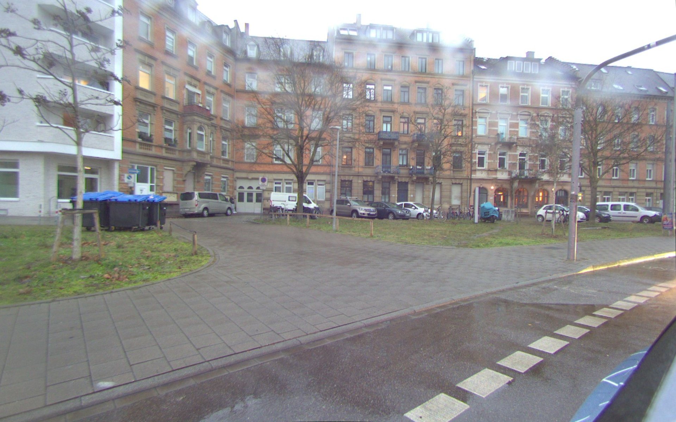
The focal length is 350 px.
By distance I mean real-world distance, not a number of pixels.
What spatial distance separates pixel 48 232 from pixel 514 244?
16.9 meters

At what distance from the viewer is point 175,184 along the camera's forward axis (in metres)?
29.4

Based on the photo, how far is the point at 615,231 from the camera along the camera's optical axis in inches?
760

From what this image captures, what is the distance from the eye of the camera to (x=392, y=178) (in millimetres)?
38776

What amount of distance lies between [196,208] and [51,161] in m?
9.11

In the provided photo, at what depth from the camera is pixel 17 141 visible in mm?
20738

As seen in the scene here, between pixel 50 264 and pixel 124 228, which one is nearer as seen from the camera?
pixel 50 264

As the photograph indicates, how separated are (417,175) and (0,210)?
3409 cm

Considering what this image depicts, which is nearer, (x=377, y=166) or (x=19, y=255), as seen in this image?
(x=19, y=255)

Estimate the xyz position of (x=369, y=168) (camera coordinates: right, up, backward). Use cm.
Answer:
(392, 409, -3849)

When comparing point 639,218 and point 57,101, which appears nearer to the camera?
point 57,101

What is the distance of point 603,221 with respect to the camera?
2461cm

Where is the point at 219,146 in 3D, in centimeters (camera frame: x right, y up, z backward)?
(-1132, 575, -3456)

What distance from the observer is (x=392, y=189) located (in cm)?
3883

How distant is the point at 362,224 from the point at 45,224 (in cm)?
1555

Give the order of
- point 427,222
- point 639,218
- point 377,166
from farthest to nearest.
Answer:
point 377,166
point 639,218
point 427,222

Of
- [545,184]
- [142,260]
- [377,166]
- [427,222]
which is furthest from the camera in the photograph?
[545,184]

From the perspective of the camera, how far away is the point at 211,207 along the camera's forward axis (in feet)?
91.2

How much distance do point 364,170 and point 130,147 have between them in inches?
880

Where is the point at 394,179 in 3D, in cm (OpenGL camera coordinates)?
(681, 291, -3872)

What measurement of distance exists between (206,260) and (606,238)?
16858 millimetres

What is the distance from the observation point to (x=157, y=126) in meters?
27.6

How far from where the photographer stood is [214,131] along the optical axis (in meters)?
33.8
